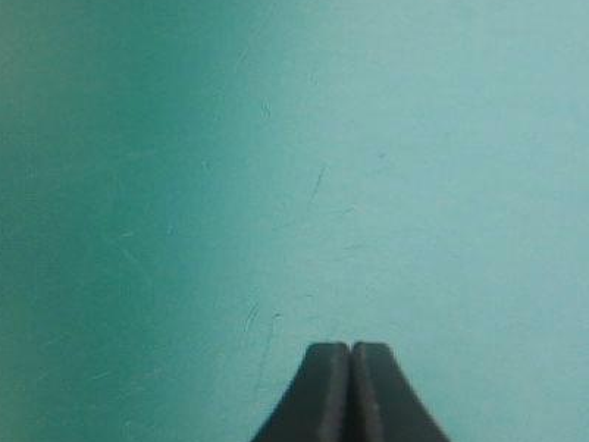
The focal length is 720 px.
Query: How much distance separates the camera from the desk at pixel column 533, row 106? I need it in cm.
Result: The depth is 40.5cm.
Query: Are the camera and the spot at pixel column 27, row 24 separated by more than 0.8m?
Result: no
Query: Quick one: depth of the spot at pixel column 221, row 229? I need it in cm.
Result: The camera is 41.0cm from the spot at pixel column 221, row 229.
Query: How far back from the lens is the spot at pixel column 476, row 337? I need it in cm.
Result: I'd say 37.9cm.
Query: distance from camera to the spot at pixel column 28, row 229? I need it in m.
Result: Maybe 0.423m.
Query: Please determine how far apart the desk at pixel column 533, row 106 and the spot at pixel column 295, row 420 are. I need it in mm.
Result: Around 353mm.
